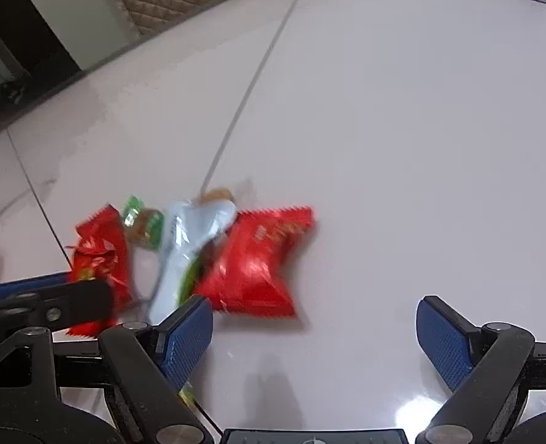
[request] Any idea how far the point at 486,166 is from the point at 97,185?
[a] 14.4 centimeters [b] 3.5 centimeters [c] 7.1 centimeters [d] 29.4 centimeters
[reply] d
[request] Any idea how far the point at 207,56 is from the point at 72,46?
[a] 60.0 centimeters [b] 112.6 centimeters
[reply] b
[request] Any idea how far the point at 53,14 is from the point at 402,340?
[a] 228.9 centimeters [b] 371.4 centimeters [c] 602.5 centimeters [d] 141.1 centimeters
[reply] d
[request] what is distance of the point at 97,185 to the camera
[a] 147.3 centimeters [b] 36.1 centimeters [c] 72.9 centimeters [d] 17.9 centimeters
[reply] b
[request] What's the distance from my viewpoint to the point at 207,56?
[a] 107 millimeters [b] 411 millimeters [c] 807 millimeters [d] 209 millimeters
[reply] b
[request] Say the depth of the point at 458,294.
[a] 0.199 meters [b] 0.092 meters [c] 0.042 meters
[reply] a
